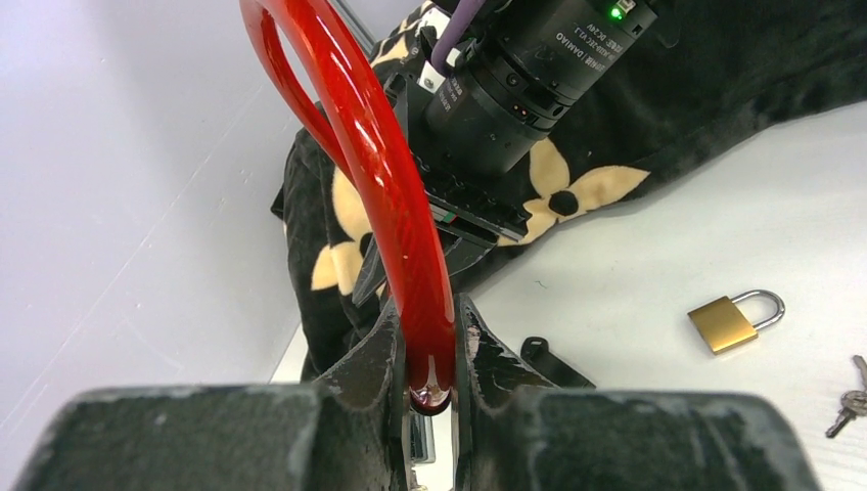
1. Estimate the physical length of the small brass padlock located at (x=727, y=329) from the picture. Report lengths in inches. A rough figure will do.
~2 inches
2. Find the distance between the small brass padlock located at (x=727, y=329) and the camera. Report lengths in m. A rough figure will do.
~0.32 meters
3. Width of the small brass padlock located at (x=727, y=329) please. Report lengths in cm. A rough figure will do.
~3 centimeters
